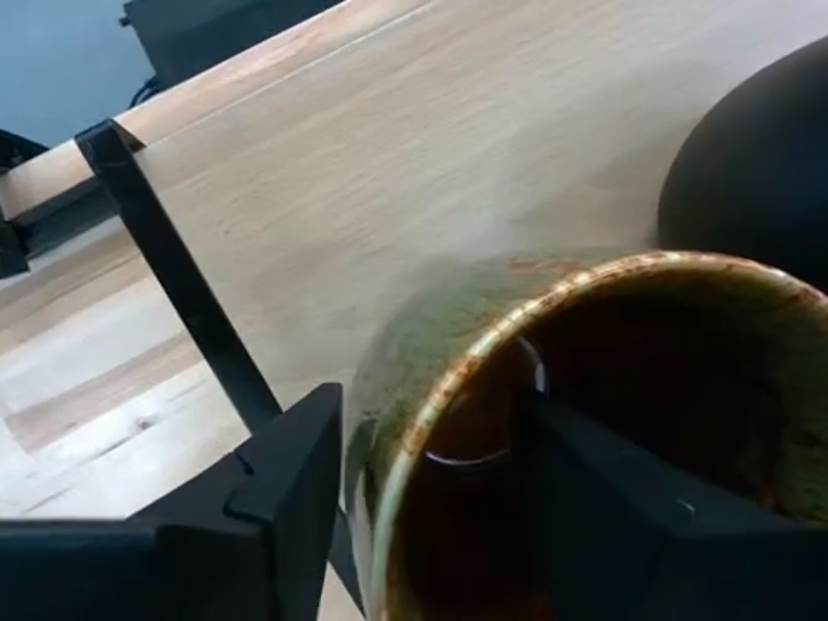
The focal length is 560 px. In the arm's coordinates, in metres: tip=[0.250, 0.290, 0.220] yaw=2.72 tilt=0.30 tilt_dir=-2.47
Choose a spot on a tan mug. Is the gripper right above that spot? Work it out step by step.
Tan mug: at (687, 344)
Where the gripper would land: (381, 353)
Offset right in the picture ≈ 0.071 m
Offset up in the picture ≈ 0.009 m
Picture right, in the arm's axes = (cos(yaw), sin(yaw)) = (cos(2.72), sin(2.72)) = (-0.912, 0.409)
Picture up, in the arm's axes = (-sin(yaw), cos(yaw)) = (-0.409, -0.912)
Move = offset right · picture right + offset up · picture up = 0.071 · (-0.912, 0.409) + 0.009 · (-0.409, -0.912) = (-0.068, 0.021) m
Target = tip + move = (0.250, 0.290) + (-0.068, 0.021) = (0.182, 0.311) m
Length of the move = √((-0.068)² + 0.021²) = 0.071 m
Lined up (within 0.02 m)? 0.071 ≥ 0.02, so no
